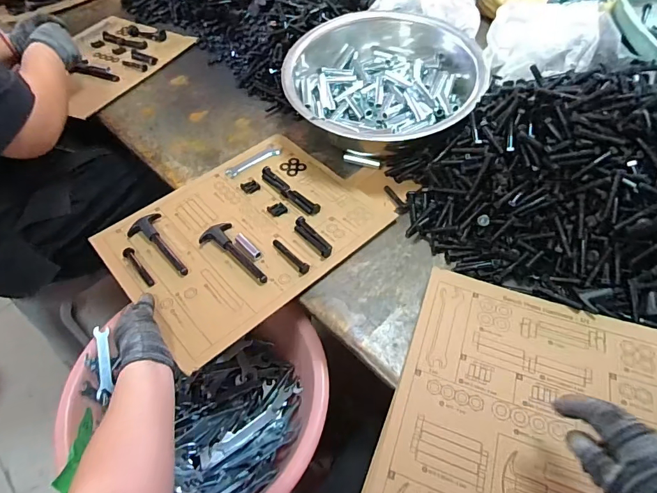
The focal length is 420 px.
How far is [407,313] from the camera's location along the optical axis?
0.564 m

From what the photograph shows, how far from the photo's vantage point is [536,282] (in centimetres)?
58.4

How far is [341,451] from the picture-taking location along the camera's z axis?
1.991 ft

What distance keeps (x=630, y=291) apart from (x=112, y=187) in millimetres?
898

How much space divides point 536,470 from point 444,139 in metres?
0.475

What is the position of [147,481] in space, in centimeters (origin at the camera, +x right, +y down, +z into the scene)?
(-16.7, 21.7, 37.9)

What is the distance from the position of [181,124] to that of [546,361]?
2.526ft

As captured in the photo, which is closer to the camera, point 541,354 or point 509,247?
point 541,354

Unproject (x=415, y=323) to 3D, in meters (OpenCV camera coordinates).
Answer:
(0.115, 0.101, 0.549)

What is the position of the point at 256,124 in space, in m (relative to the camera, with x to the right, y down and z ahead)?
(-0.145, -0.244, 0.828)

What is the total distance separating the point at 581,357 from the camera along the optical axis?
51.1 centimetres

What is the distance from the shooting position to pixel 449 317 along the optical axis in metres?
0.543

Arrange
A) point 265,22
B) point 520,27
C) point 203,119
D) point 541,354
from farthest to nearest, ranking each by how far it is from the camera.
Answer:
point 265,22
point 203,119
point 520,27
point 541,354

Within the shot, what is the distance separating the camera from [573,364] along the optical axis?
506 mm

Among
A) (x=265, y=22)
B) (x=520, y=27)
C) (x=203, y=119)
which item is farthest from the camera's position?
(x=265, y=22)

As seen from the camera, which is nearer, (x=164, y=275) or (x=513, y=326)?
(x=513, y=326)

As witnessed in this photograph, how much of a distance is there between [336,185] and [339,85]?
25.1 cm

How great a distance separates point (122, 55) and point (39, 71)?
324mm

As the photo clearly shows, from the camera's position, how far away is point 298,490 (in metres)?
0.581

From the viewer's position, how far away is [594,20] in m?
0.769

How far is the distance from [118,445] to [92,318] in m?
0.721

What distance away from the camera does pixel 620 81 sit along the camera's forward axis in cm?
56.5

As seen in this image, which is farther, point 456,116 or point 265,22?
point 265,22
